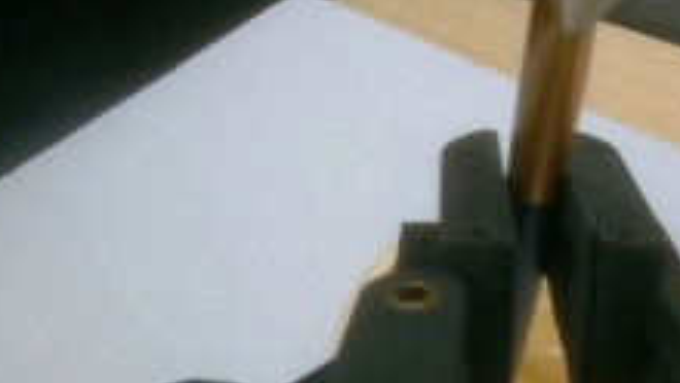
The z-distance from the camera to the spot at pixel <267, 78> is 19 inches.
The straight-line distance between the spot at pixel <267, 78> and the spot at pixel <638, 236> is 17 inches.
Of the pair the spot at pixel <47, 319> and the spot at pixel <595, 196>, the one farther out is the spot at pixel <47, 319>.
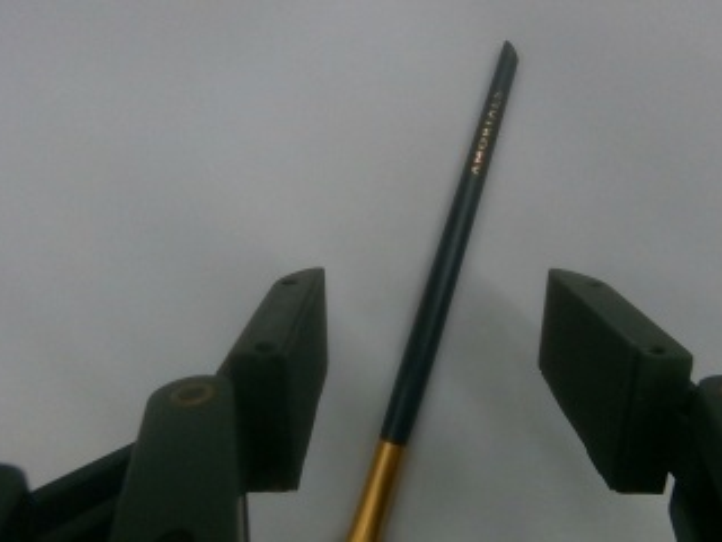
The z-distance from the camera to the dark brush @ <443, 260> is 5 inches.
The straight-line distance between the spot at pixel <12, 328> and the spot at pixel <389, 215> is 4 inches.
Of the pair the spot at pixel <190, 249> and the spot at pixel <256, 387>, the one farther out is the spot at pixel <190, 249>.
